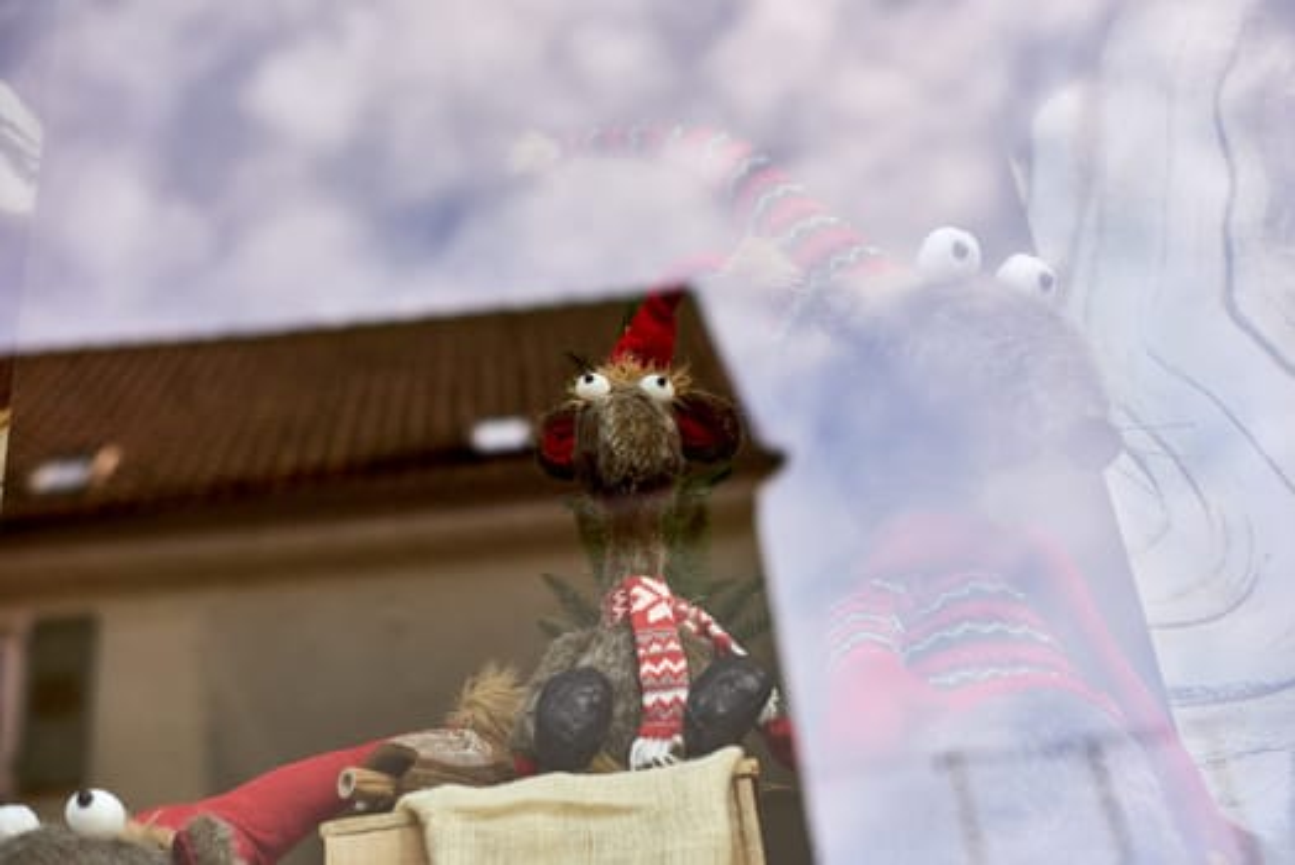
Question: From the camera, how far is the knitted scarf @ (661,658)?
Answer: 1.66 metres

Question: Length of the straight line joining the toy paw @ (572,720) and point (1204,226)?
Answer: 0.72 metres

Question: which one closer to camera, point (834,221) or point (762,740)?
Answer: point (762,740)

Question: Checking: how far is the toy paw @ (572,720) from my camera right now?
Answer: 1.64 metres

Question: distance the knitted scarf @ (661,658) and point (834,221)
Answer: 0.46 metres

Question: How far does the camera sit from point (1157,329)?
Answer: 1.91 metres

